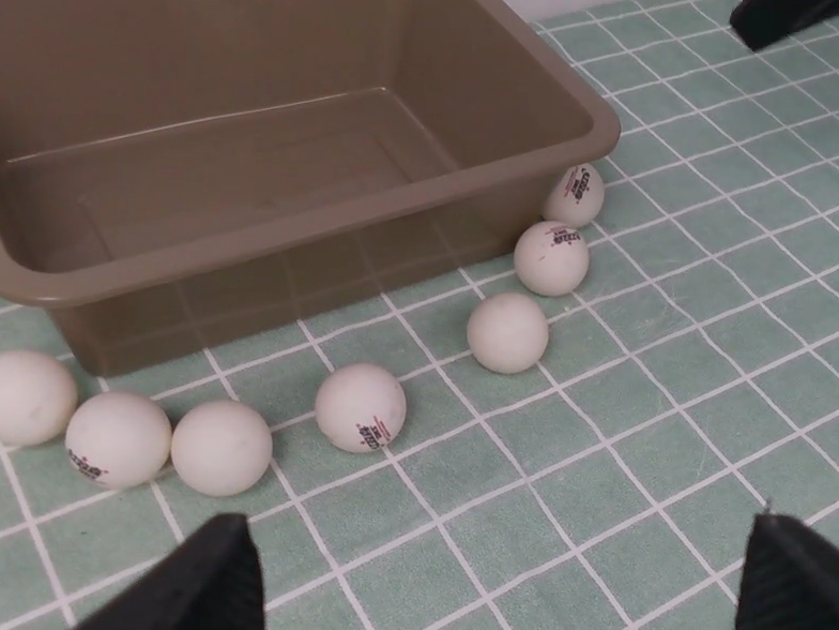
1. Is the ball near column 361, row 399's width under 9.2 centimeters? Write 1 for yes and 0 for no.
1
2. Tell me which of the ball near column 361, row 399 and the box is more distant from the lens. Answer in a sentence.
As for the ball near column 361, row 399 and the box, the farther away is the box.
